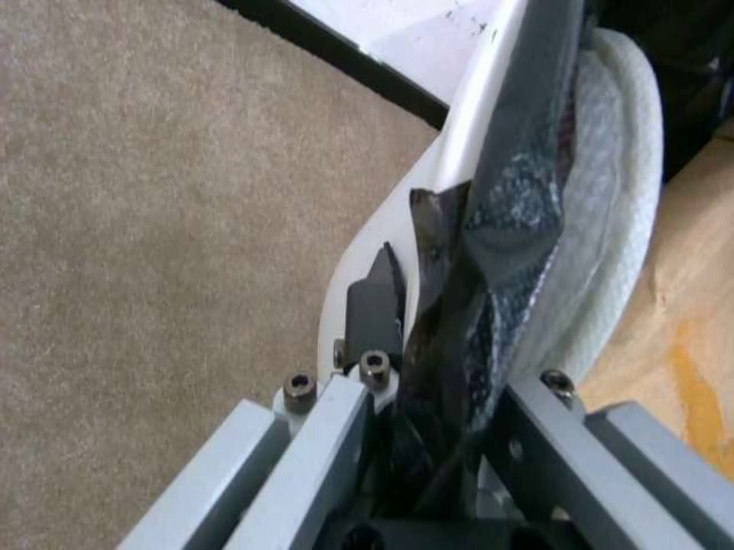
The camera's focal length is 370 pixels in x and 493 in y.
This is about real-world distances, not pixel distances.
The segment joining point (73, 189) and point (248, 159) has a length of 0.205 metres.
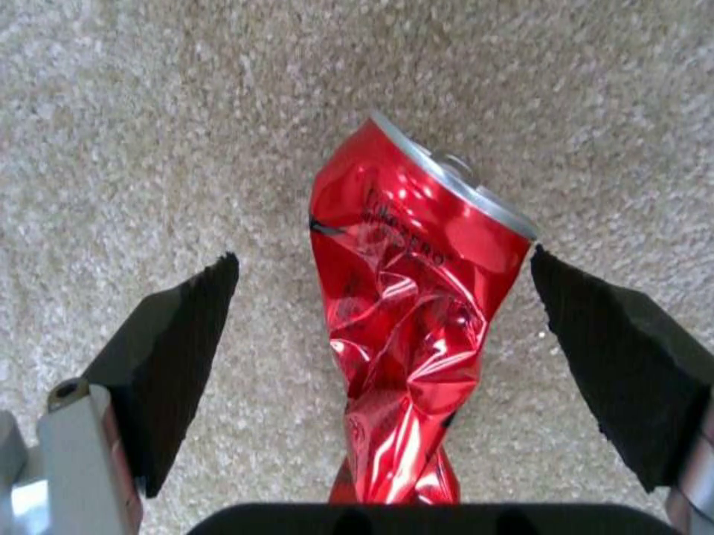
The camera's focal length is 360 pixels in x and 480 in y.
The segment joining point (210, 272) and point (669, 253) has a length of 0.171 metres.
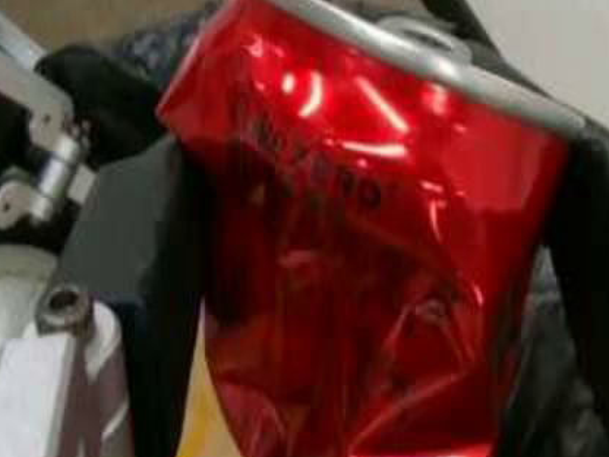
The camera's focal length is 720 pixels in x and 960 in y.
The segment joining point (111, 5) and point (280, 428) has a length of 0.753 metres.
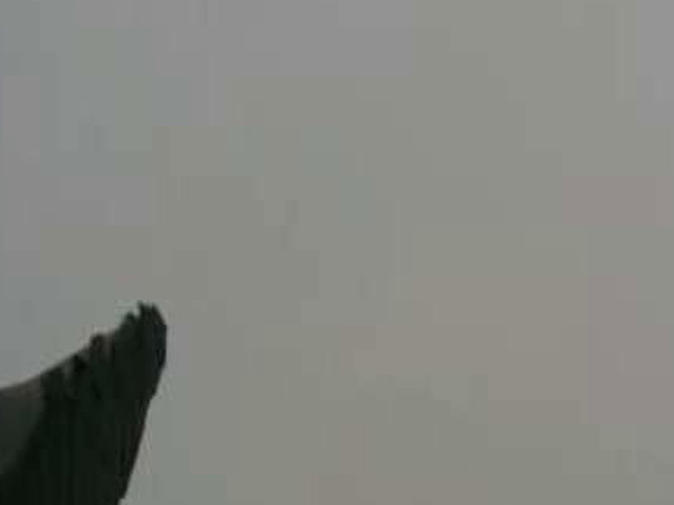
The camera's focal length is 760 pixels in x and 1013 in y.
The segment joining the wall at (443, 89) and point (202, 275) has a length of 0.250 metres.
